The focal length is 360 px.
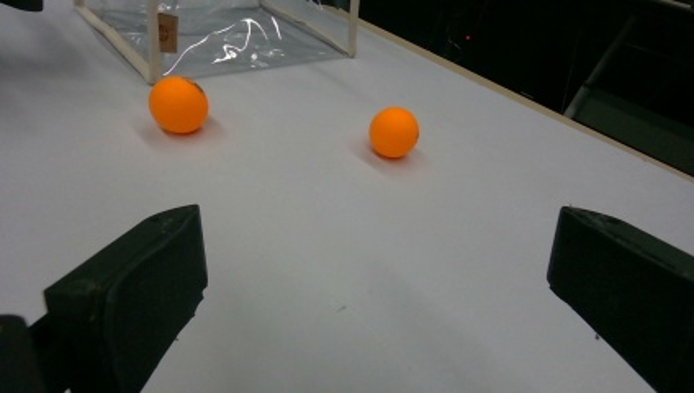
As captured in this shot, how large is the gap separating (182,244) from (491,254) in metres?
0.204

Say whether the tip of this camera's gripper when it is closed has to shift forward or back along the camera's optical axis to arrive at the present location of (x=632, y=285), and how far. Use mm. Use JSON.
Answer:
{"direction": "back", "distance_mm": 44}

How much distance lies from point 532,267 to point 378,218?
0.104 meters

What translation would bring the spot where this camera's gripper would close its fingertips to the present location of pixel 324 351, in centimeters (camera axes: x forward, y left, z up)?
(4.9, 1.9, -6.4)

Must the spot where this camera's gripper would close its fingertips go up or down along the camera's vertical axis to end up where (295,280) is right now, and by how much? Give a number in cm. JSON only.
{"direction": "down", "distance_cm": 3.8}

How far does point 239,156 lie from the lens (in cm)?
25.9

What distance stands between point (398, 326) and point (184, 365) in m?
0.099

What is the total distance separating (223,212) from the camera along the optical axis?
21.5cm

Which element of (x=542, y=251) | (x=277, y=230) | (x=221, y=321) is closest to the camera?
(x=221, y=321)

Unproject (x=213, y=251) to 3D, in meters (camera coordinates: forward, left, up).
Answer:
(0.192, 0.072, -0.030)

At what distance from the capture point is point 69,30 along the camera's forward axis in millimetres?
364

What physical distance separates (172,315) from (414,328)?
136mm

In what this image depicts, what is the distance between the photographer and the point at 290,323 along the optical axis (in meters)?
0.169

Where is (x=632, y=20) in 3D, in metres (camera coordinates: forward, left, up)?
(1.256, -1.017, 0.624)

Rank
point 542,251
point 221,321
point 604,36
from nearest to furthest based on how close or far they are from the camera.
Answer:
point 221,321 < point 542,251 < point 604,36

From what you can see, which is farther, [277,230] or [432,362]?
[277,230]

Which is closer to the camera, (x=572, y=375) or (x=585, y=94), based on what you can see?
(x=572, y=375)

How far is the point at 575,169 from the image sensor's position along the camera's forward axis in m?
0.339

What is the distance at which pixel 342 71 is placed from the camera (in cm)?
41.6

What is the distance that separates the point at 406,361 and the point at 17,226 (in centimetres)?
20.6

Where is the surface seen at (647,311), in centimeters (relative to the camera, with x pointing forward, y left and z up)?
(6.6, -5.6, -2.2)

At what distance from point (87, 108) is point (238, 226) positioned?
169 millimetres

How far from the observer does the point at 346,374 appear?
0.156 m

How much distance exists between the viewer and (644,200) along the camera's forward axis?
0.320 m

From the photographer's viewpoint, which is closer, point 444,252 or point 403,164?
point 444,252

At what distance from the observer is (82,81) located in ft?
0.974

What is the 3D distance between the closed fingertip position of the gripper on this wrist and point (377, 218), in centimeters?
12.4
